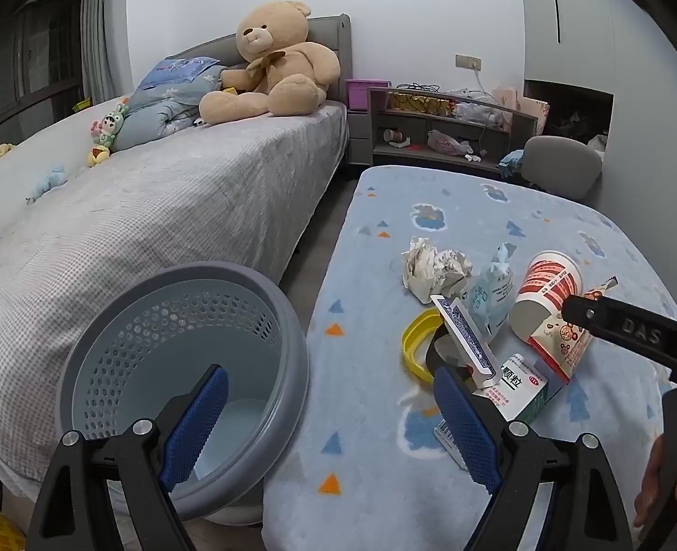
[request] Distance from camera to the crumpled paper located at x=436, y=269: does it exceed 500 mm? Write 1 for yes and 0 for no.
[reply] 0
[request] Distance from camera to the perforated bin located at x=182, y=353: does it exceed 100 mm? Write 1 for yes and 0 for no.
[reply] 1
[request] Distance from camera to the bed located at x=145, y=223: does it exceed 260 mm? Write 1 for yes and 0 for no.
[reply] 1
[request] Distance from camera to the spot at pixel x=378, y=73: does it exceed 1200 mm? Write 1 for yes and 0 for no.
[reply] 1
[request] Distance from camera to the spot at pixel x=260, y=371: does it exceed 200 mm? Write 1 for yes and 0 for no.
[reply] 1
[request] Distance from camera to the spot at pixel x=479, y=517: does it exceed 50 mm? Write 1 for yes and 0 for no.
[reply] 1
